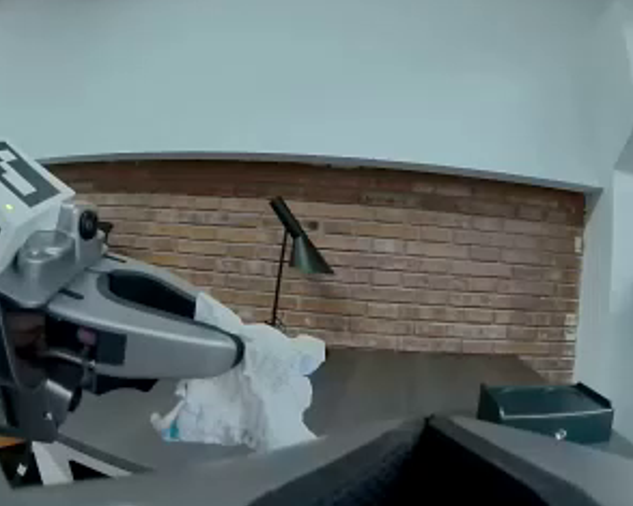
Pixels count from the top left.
The estimated depth of point (603,349) from the camera is 80.8 cm.
Of point (425,259) and point (418,367), the one farther from the camera is point (425,259).
The distance between the lens and point (491,52) is 99.9 cm.
As for point (362,67) and point (623,304), the farther away is point (362,67).
Point (405,302) appears at a camera distance of 117.4 cm.
